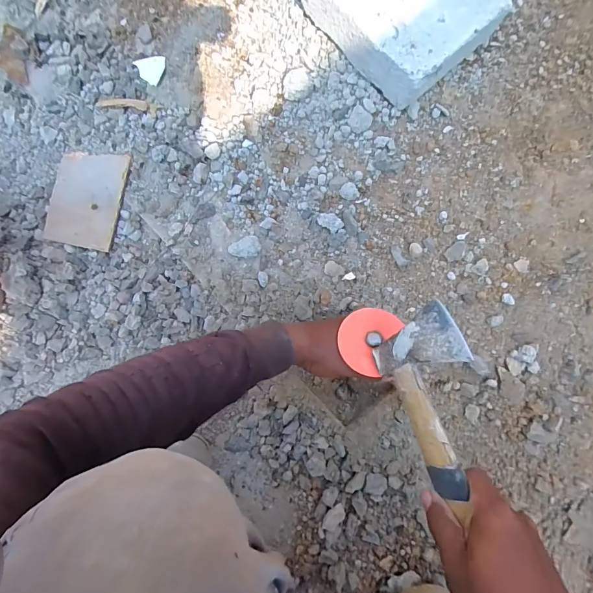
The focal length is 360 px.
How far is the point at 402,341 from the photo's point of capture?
1.155 feet

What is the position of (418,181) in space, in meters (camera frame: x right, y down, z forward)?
(0.180, -0.169, 0.535)

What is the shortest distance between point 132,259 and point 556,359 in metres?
0.65

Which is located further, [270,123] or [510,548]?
[270,123]

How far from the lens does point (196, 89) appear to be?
1.871ft

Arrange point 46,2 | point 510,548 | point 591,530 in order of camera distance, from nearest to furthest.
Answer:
1. point 510,548
2. point 591,530
3. point 46,2

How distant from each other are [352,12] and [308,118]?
13.5 centimetres

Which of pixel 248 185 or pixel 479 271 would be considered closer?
pixel 479 271

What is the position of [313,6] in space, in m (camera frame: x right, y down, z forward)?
(0.023, -0.405, 0.506)

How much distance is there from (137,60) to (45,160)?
22.0cm

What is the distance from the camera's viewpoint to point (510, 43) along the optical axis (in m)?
0.55

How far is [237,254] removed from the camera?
0.55 metres

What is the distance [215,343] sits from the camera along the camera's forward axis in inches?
14.40

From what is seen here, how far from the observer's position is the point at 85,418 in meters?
0.27

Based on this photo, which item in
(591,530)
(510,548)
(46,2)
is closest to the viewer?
(510,548)

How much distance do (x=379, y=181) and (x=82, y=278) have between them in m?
0.48

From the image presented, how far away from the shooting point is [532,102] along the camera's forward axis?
0.54 meters

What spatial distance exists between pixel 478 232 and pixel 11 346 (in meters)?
0.71

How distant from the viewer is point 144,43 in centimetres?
58.8

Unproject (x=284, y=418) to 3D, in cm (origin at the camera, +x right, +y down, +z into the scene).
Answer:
(-1.7, 17.4, 51.9)

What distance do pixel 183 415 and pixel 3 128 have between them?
598 mm

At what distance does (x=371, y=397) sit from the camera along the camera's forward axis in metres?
0.59
